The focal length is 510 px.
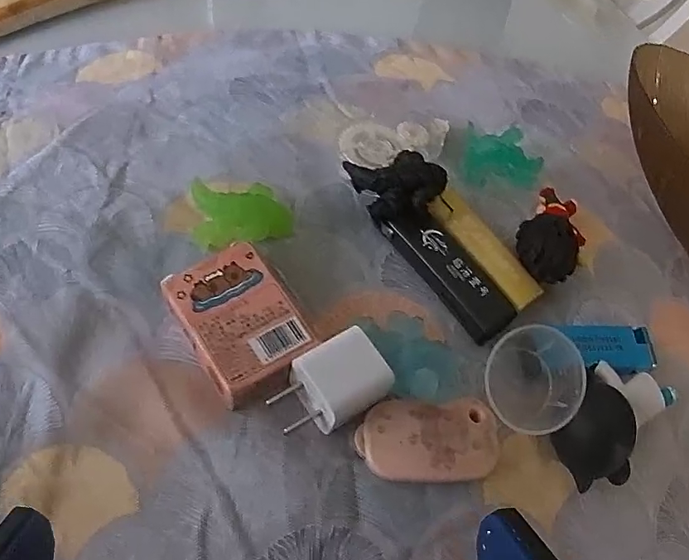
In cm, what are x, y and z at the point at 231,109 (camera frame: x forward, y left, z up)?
(27.6, 6.1, 9.9)

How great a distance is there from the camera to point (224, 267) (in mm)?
198

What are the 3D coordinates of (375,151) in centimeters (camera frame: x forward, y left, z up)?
(25.9, -1.7, 6.7)

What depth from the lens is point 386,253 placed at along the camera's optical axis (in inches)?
9.41

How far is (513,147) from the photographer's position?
0.279 metres

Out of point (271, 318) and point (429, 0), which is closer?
point (271, 318)

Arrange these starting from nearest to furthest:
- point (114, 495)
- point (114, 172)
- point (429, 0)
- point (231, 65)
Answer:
1. point (114, 495)
2. point (114, 172)
3. point (231, 65)
4. point (429, 0)

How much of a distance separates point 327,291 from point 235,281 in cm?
4.4

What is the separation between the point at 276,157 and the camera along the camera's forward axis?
0.853 ft

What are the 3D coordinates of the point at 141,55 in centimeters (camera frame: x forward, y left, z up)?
(29.7, 12.6, 15.5)

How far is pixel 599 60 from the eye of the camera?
0.417 m

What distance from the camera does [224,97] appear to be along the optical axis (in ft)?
0.922

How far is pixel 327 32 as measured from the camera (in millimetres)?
338

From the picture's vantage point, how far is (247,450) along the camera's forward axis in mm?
178

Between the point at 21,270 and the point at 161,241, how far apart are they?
0.225 ft

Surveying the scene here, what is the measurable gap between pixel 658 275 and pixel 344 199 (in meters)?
0.197

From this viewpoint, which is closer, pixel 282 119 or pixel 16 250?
pixel 16 250

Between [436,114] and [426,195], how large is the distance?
10.3 cm

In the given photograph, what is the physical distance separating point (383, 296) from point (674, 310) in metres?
0.186

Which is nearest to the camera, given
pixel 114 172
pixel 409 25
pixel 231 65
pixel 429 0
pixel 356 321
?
pixel 356 321

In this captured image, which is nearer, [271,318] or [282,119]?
[271,318]

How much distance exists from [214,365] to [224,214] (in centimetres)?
7.1

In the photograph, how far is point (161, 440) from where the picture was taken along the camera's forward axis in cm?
17.4
